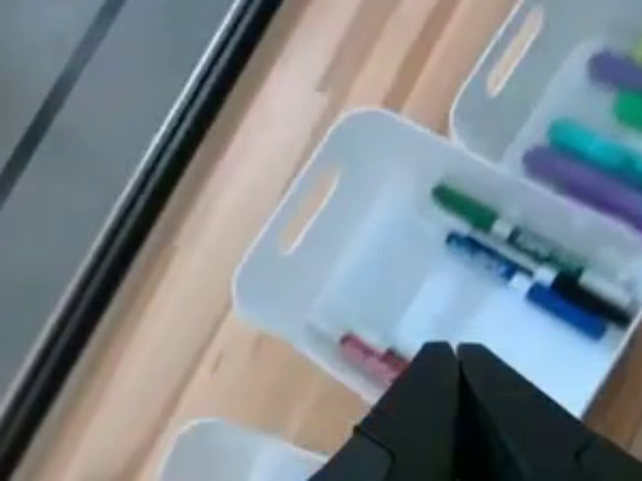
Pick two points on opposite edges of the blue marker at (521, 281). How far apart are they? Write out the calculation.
Actual size ≈ 10.9 cm
Opposite edges: (448, 234), (604, 334)
Apparent size = √((604 - 448)² + (334 - 234)²) = 185 px
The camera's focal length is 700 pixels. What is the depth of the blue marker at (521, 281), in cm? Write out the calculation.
Depth = focal length · actual size / apparent size = 700 · 10.9 / 185 = 41.2 cm
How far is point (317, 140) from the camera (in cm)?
49.0
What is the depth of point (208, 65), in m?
0.53
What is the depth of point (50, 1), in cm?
205.8
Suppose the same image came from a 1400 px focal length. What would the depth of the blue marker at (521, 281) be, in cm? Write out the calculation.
Depth = focal length · actual size / apparent size = 1400 · 10.9 / 185 = 82.5 cm
